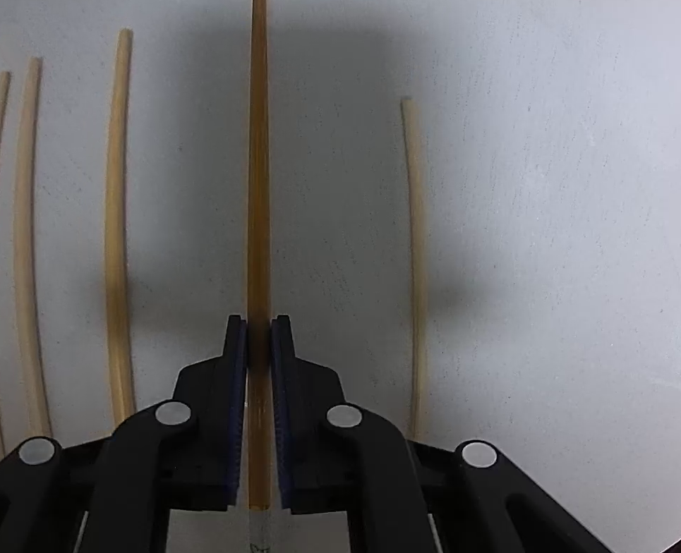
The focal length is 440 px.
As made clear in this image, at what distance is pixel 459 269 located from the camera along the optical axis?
0.508 feet

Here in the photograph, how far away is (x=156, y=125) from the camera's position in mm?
140

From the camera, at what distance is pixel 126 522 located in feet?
0.151

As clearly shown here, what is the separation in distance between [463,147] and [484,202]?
2.2cm

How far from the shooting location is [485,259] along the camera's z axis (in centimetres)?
15.6

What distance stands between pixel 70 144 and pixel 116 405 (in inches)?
3.89

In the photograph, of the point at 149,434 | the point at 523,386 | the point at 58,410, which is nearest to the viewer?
the point at 149,434

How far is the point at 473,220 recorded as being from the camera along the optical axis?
0.156 meters

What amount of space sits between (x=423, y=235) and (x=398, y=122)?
4.2 cm

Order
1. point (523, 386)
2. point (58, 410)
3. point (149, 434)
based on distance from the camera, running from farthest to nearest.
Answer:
point (523, 386)
point (58, 410)
point (149, 434)

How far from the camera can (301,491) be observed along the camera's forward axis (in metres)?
0.064

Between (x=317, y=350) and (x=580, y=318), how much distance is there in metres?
0.109

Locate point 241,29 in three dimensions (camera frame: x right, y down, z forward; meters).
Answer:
(-0.035, -0.095, 0.146)

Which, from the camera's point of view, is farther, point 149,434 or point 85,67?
point 85,67

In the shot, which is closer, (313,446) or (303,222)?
(313,446)

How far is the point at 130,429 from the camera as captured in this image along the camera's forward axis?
6.4 centimetres

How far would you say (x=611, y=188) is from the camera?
6.59 inches

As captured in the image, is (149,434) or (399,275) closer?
(149,434)

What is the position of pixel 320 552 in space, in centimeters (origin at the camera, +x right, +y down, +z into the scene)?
(-0.3, 10.8, 14.7)

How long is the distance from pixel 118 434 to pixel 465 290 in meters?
0.125

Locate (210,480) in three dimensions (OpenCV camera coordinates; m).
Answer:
(-0.019, 0.033, 0.062)

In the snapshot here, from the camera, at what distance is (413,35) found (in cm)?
15.5

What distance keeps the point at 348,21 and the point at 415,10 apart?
0.099ft
